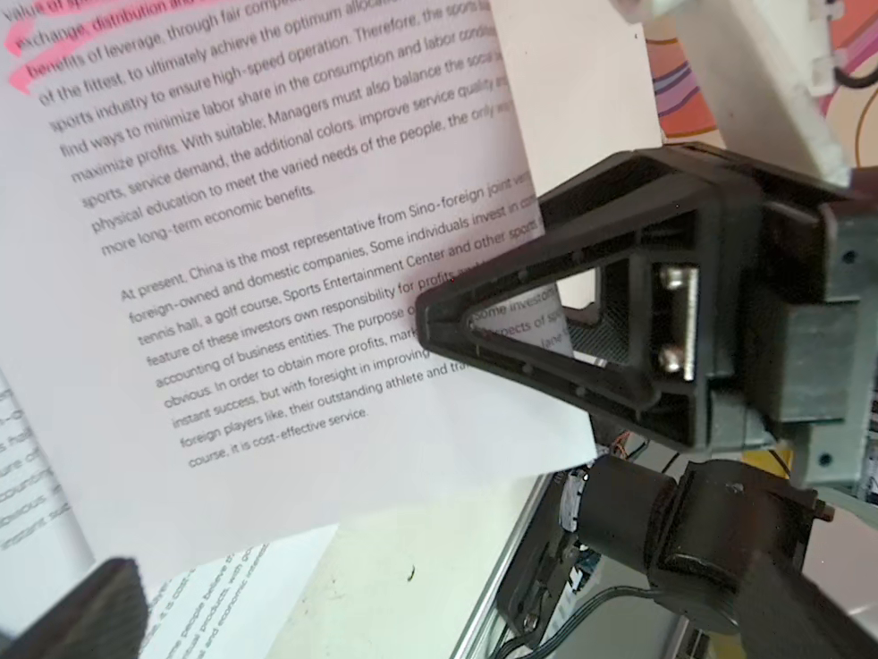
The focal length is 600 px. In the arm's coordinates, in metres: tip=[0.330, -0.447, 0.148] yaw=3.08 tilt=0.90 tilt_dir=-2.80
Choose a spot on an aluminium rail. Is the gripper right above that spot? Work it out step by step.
Aluminium rail: pixel (460, 656)
Going straight down, the gripper lands at: (96, 400)
Error right in the picture ~ 0.190 m
Error up in the picture ~ -0.207 m
Picture right, in the arm's axes = (cos(yaw), sin(yaw)) = (cos(3.08), sin(3.08)) = (-0.998, 0.062)
Picture up, in the arm's axes = (-sin(yaw), cos(yaw)) = (-0.062, -0.998)
Move = error right * picture right + error up * picture up = 0.190 * (-0.998, 0.062) + (-0.207) * (-0.062, -0.998) = (-0.177, 0.218) m
Target = tip + move = (0.330, -0.447) + (-0.177, 0.218) = (0.153, -0.229) m
Distance to move = sqrt((-0.177)**2 + 0.218**2) = 0.281 m
Lined up (within 0.02 m)? 0.281 >= 0.02, so no
